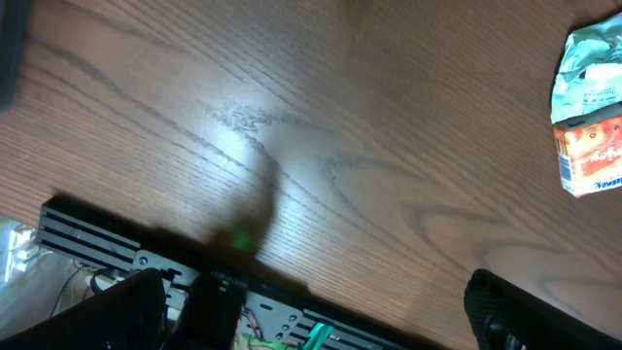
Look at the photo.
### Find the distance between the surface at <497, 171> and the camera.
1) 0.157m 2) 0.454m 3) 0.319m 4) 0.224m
3) 0.319m

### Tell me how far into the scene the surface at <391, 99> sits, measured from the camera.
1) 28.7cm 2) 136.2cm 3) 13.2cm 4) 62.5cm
1) 28.7cm

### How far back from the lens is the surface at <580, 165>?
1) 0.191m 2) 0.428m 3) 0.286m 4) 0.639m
3) 0.286m

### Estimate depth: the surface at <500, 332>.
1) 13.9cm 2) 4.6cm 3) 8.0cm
3) 8.0cm

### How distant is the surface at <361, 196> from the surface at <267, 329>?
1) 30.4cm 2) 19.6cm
2) 19.6cm

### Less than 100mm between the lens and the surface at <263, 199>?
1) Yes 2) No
2) No

